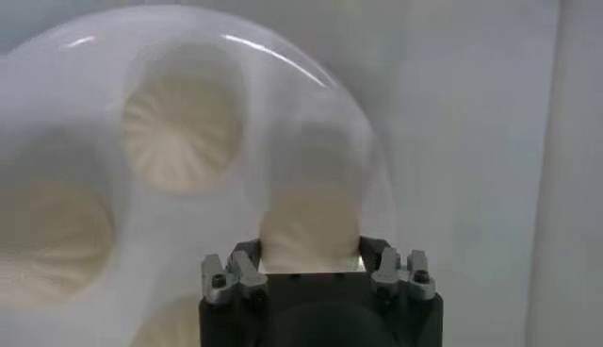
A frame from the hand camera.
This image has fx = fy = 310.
[request] What's the depth of the point at column 562, row 66 in this frame, in centimetres? Answer in JSON.
[reply] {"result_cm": 32.2}
[request] Find the depth of the bun at pixel column 311, row 231. (Unit: centimetres) Answer in JSON.
[reply] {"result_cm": 22.8}
[request] Depth estimate for the point at column 57, row 195, please. (Unit: centimetres) Answer in JSON.
[reply] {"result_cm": 20.8}
[request] Order the point at column 560, row 113 and the point at column 61, row 132 by distance to the camera: which is closest? Answer in JSON.
[reply] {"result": "point at column 61, row 132"}
[request] depth of the point at column 580, row 175
(Unit: centimetres) Answer in JSON.
[reply] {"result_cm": 33.3}
